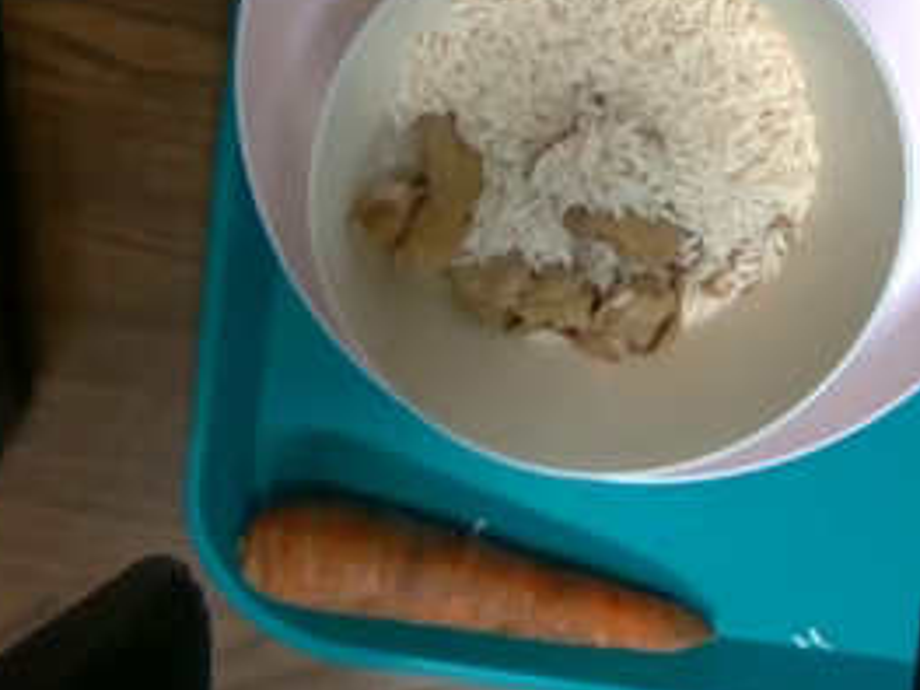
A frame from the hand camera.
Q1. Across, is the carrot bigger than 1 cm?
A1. Yep

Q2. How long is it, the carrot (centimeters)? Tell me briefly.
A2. Estimated 11.8 cm.

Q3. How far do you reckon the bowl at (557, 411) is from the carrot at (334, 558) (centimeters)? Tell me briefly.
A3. Looks like 6.9 cm.

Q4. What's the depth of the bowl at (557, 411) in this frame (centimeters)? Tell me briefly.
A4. Somewhere near 25.9 cm.

